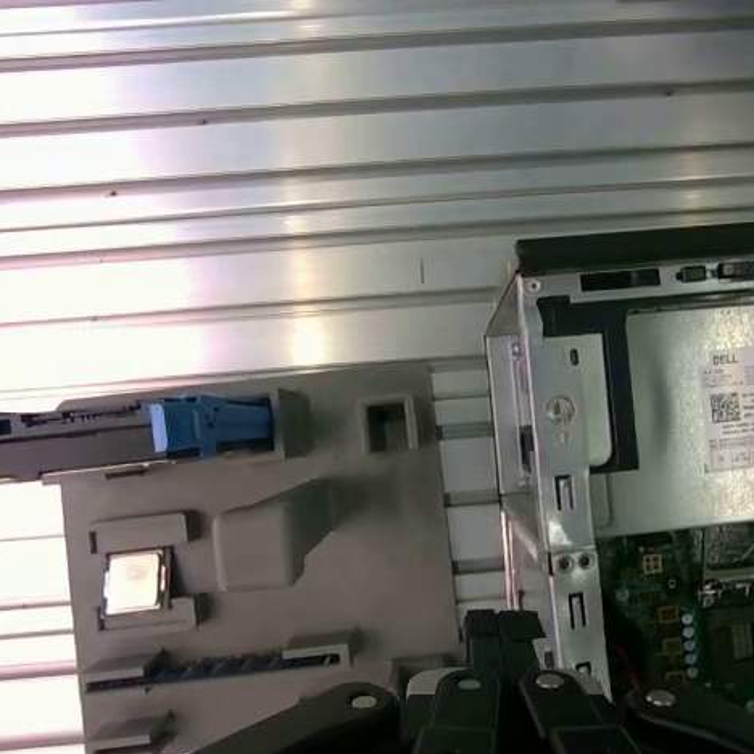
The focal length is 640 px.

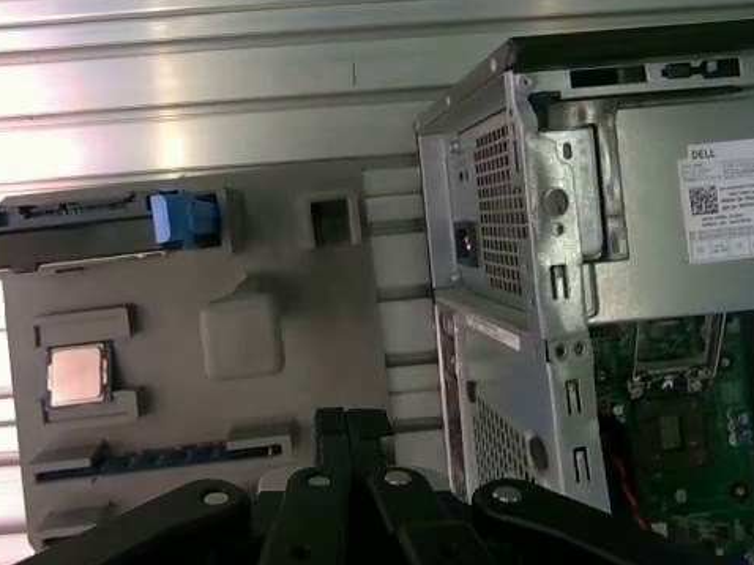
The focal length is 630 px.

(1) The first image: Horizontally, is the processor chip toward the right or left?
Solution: left
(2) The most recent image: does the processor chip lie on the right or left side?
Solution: left
